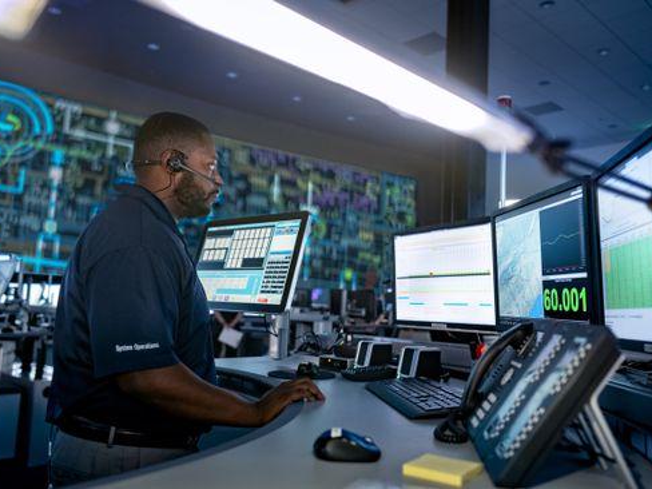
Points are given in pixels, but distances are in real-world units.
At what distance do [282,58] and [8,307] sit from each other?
394 centimetres

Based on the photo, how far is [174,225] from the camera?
4.43ft

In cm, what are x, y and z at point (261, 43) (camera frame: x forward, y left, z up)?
(122, 14, 44)

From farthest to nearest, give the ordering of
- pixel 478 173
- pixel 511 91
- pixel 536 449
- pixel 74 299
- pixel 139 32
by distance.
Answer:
pixel 511 91, pixel 139 32, pixel 478 173, pixel 74 299, pixel 536 449

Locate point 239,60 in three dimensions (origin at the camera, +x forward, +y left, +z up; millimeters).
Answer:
(5782, 892, 1904)

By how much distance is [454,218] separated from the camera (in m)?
3.36

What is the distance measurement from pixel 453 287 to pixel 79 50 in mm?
5346

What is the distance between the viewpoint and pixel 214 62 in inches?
230

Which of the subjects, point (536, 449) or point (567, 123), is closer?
point (536, 449)

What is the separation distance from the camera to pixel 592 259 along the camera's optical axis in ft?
3.50

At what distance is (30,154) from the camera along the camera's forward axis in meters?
5.62

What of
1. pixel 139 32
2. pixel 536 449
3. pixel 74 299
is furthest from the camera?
pixel 139 32

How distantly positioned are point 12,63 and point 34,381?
3786mm

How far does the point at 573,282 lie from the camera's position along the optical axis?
1.12m

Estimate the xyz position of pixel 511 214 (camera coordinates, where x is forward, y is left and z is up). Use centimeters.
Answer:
(145, -48, 8)

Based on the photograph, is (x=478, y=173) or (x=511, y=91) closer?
(x=478, y=173)

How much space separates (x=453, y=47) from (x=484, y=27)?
8.4 inches

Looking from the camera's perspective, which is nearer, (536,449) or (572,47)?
(536,449)

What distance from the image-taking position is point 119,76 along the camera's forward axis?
20.5ft

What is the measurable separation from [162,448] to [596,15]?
5190 mm

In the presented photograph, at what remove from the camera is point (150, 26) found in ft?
16.8

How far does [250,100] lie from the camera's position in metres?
6.87

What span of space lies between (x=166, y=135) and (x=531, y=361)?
1075 mm
